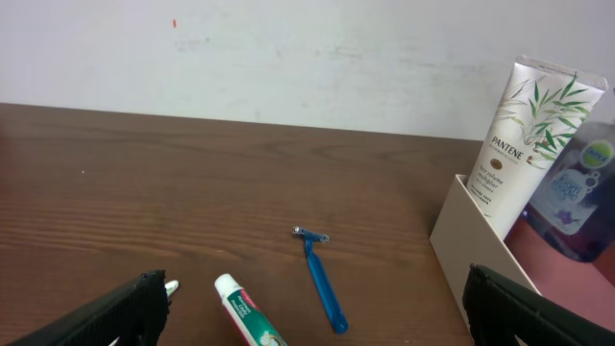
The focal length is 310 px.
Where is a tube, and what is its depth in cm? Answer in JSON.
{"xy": [552, 95], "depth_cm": 23.2}
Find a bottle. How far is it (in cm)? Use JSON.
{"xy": [569, 214], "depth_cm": 25.8}
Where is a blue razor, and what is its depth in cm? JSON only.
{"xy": [310, 236], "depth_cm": 35.1}
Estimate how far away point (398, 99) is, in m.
0.597
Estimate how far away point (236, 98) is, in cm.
58.9
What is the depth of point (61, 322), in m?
0.062
